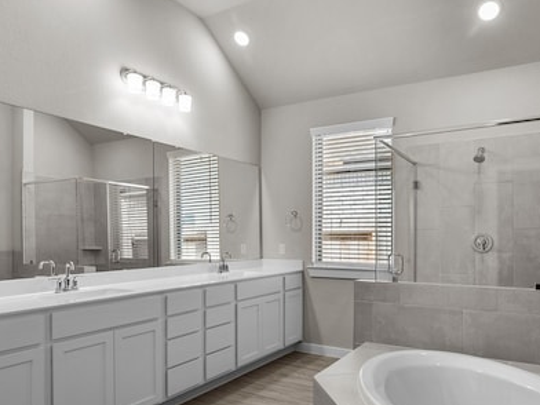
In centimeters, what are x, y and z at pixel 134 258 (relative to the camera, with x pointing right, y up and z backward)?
(-103, -44, -327)

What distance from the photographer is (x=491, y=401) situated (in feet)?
6.08

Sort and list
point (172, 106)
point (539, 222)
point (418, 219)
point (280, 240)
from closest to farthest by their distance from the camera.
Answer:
point (539, 222)
point (418, 219)
point (172, 106)
point (280, 240)

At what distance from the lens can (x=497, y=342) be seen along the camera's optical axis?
2179 mm

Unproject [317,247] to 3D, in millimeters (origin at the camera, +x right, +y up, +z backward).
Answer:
(488, -459, -4137)

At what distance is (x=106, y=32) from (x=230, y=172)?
159 centimetres

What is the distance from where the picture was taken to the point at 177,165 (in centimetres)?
370

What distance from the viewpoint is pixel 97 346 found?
232 cm

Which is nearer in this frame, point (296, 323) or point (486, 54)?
point (486, 54)

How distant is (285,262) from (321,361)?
106cm

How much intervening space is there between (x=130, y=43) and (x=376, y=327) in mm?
2776

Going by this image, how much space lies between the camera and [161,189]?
354cm

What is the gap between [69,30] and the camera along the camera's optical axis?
298 centimetres

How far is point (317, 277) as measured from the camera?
4.10 m

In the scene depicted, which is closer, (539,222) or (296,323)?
(539,222)

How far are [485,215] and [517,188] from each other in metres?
0.25

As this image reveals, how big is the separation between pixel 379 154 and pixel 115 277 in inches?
85.2

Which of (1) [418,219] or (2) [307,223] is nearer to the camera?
(1) [418,219]

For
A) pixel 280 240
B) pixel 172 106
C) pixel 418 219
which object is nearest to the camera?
pixel 418 219

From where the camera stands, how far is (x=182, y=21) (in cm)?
387

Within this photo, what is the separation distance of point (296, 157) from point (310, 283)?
1.30 m

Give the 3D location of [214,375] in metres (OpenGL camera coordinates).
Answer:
(-0.41, -1.30, -3.07)

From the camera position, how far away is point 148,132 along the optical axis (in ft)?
11.4
